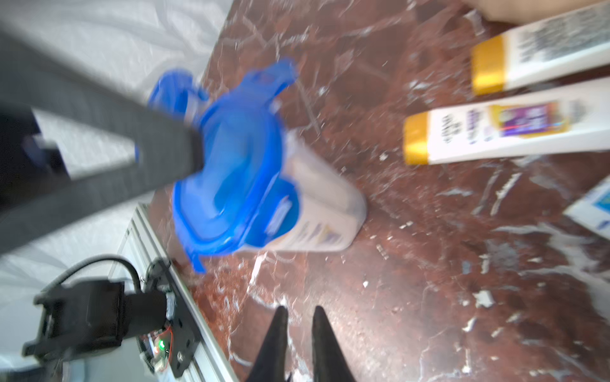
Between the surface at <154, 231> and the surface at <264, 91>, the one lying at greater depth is the surface at <154, 231>.
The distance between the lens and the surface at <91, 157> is 47.8 centimetres.
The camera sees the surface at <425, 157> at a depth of 17.5 centimetres.
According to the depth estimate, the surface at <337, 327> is 7.8 centimetres from the camera.
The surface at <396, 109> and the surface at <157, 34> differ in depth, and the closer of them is the surface at <396, 109>.
